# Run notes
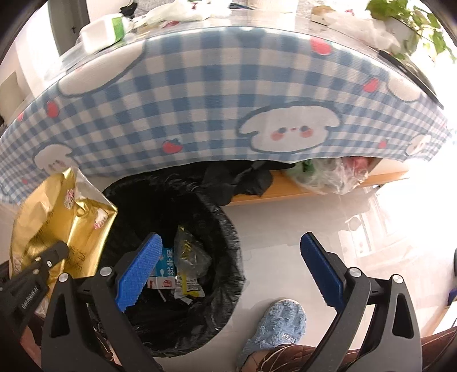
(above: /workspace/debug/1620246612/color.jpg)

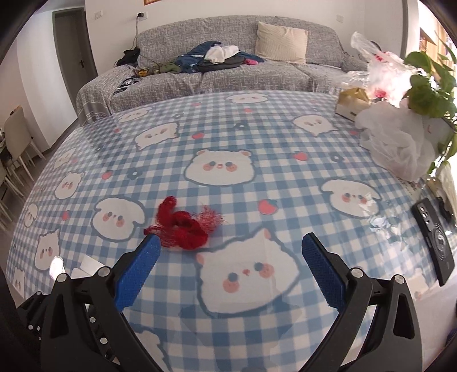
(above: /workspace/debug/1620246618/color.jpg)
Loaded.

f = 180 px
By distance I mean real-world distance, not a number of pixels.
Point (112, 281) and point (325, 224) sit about 210 mm from each other.
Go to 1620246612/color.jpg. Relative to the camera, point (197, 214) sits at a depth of 271 mm.
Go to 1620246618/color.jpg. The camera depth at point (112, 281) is 56 mm.
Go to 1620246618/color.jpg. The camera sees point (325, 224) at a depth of 187 mm.
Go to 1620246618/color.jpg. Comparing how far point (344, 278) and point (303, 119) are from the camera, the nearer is point (344, 278).
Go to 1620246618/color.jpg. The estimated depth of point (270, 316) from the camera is 128 mm.
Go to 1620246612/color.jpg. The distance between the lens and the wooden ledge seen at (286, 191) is 360 mm.
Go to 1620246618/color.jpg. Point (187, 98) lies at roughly 457 mm from the camera.
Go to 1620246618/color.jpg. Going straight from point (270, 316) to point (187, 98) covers 524 mm.
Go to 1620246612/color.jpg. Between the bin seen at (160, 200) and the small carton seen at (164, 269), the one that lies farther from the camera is the small carton.
